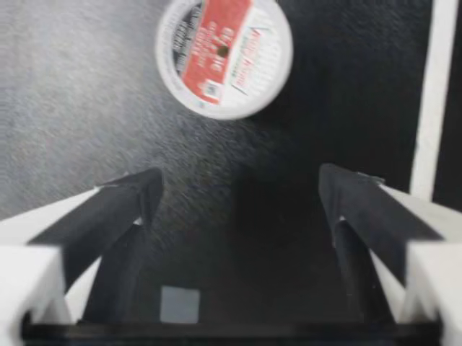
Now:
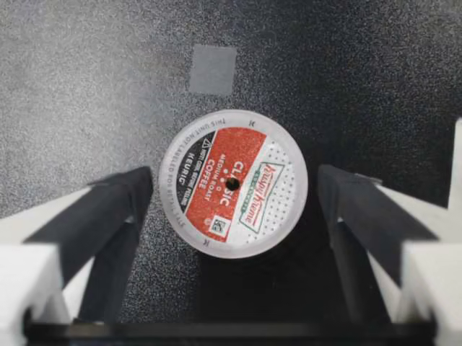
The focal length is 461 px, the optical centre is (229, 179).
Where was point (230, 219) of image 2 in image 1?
[222, 83]
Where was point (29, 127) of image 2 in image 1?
[29, 11]
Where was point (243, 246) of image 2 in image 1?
[235, 107]
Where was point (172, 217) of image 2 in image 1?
[170, 82]
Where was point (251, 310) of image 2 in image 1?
[246, 173]
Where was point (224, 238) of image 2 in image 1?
[218, 100]
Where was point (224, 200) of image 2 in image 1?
[216, 66]
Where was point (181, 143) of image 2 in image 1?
[174, 12]
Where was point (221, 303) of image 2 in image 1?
[219, 169]
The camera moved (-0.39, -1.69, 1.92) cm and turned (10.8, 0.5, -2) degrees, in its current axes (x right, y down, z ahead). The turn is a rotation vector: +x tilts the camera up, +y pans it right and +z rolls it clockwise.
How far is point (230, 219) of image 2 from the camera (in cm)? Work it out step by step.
Same point in image 1: (222, 83)
Lens distortion: small
With the camera's turn undone = (222, 83) rotated by (-10.8, -0.5, 2) degrees = (220, 171)
Parallax in y = 171 - 219 = -48 px
Pixels from centre = 171 - 179 = -8 px
Depth = (focal length * move down - pixels from centre * move ahead) / parallax = (461 * (-1.69) - (-8) * 1.92) / (-48) = (-779.09 - (-15.36)) / (-48) = -763.73 / (-48) = 15.9 cm
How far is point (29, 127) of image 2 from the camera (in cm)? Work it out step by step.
Same point in image 1: (29, 11)
Lens distortion: small
With the camera's turn undone = (29, 11) rotated by (-10.8, -0.5, 2) degrees = (38, 97)
Parallax in y = 97 - 127 = -30 px
Pixels from centre = 97 - 179 = -82 px
Depth = (focal length * move down - pixels from centre * move ahead) / parallax = (461 * (-1.69) - (-82) * 1.92) / (-30) = (-779.09 - (-157.44)) / (-30) = -621.65 / (-30) = 20.7 cm
